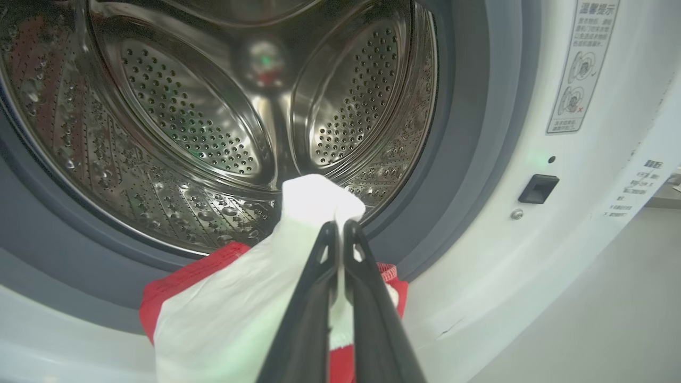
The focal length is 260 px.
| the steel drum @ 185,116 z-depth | 17 inches |
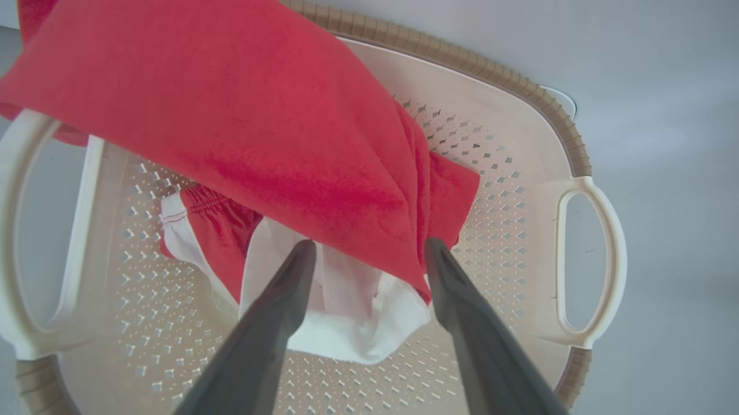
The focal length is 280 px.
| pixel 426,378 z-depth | 7 inches |
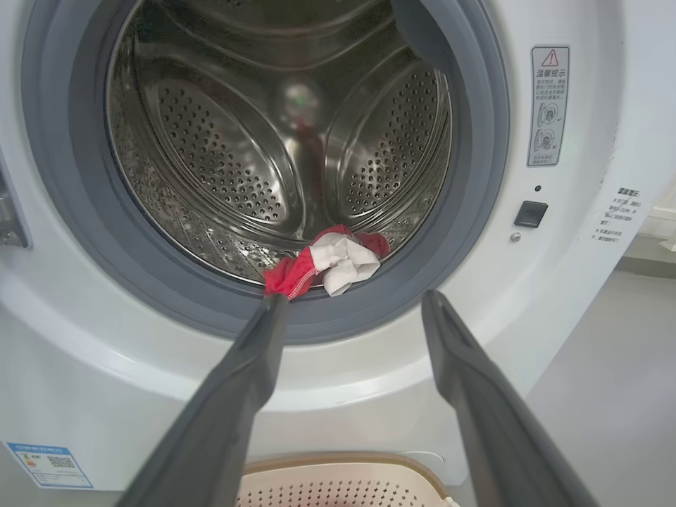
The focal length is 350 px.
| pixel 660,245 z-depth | 52 inches |
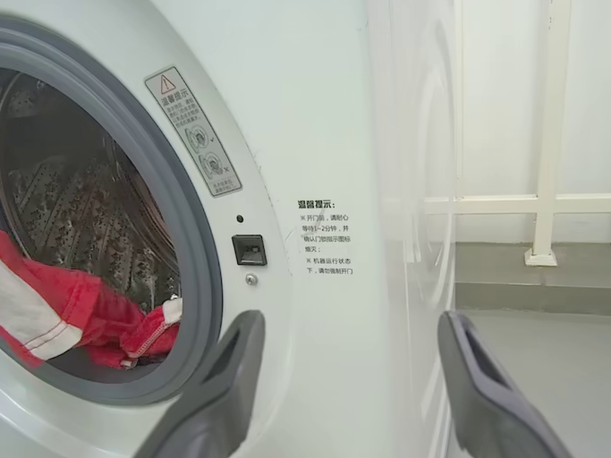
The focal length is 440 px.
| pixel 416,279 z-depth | 13 inches |
